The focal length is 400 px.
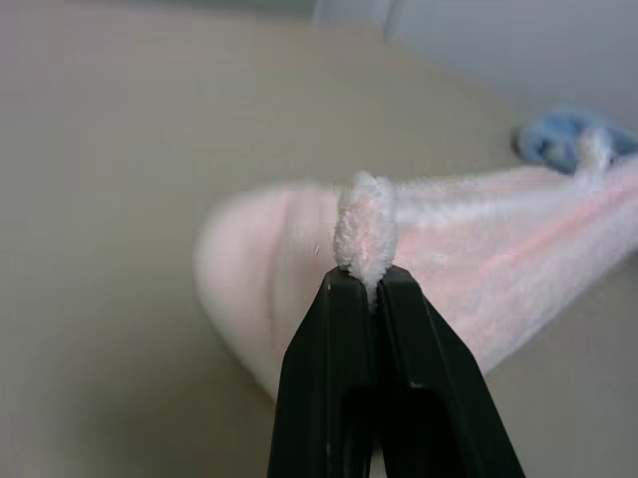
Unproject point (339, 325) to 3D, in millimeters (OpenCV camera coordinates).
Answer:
(3, 15, 68)

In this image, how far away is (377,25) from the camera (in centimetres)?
86.5

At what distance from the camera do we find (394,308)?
0.236 feet

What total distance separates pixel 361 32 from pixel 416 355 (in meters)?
0.892

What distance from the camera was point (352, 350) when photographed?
0.209 ft

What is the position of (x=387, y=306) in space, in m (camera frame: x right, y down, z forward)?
(0.013, 0.012, 0.073)

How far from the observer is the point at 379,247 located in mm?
84

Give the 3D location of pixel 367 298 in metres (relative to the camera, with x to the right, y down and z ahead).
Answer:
(0.010, 0.012, 0.079)

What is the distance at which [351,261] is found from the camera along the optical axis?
0.273ft

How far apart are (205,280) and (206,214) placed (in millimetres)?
55

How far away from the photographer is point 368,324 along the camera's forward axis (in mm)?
69

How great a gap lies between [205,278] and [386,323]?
0.486ft

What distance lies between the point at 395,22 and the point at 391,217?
2.982 feet

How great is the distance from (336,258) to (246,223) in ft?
0.484

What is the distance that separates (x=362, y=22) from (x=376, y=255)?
3.053 ft

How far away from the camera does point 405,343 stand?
65 millimetres

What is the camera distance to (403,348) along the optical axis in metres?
0.065

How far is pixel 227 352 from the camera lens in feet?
0.572
